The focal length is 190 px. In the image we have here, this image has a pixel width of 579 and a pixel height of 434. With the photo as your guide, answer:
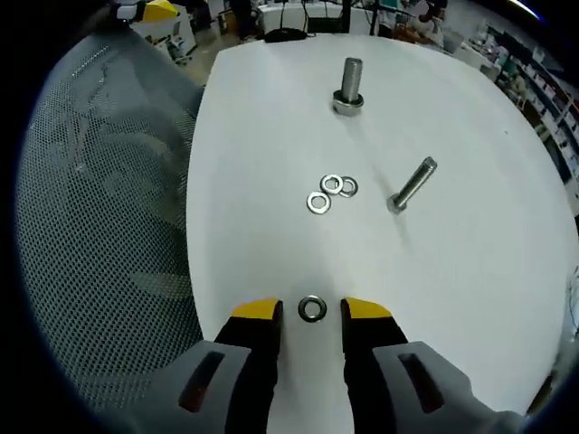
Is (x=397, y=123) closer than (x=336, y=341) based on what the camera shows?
No

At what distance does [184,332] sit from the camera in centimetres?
11.5

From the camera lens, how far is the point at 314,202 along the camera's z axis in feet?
0.504

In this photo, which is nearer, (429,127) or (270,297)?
(270,297)

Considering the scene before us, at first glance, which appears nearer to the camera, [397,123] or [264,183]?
[264,183]

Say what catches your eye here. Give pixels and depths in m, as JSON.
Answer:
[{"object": "threaded stud", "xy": [349, 87], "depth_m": 0.165}, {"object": "loose bolt", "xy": [412, 185], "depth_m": 0.118}, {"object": "washer", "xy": [312, 309], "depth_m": 0.122}, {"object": "white counter", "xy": [271, 136], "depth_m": 0.184}]

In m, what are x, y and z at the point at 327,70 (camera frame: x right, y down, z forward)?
(0.040, -0.240, 0.245)

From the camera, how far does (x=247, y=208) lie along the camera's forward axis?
0.503 ft

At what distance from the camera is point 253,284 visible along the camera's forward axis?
130 mm

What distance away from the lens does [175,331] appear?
110 mm

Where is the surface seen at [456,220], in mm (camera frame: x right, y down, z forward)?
(149, 3, 143)

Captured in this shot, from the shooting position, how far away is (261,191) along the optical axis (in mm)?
159

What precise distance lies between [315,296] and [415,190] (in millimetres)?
103

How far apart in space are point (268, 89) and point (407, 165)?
0.683 feet

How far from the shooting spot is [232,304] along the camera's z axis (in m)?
0.125

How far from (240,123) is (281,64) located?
181 millimetres

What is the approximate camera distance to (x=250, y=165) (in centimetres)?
17.1

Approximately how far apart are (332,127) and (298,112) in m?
0.045
